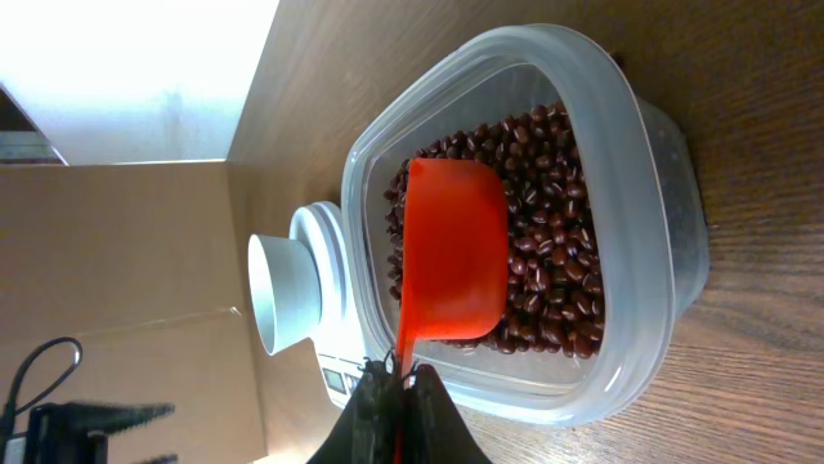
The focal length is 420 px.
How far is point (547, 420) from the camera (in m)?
0.114
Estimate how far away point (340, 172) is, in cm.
43.3
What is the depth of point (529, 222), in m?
0.153
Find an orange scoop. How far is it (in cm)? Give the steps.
Location: (456, 201)
Opposite edges: (450, 338), (460, 162)
Size in the image = √((460 - 450)² + (338 - 162)²) = 176 px
Actual size ≈ 5.7 cm
Distance from the camera = focal length × actual size / size in the image = 420 × 5.7 / 176 = 13.6 cm
